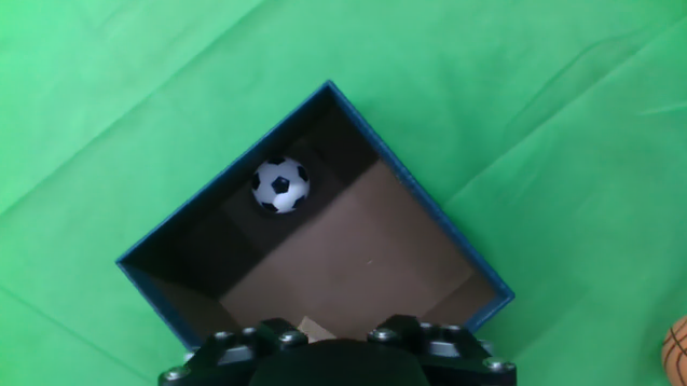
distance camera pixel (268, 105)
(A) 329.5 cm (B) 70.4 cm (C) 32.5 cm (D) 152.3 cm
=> (C) 32.5 cm
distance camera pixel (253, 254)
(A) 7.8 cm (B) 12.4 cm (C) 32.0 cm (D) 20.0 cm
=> (C) 32.0 cm
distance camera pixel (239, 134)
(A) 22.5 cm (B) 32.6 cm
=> (B) 32.6 cm
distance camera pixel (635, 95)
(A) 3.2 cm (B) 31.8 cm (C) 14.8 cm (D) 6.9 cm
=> (B) 31.8 cm
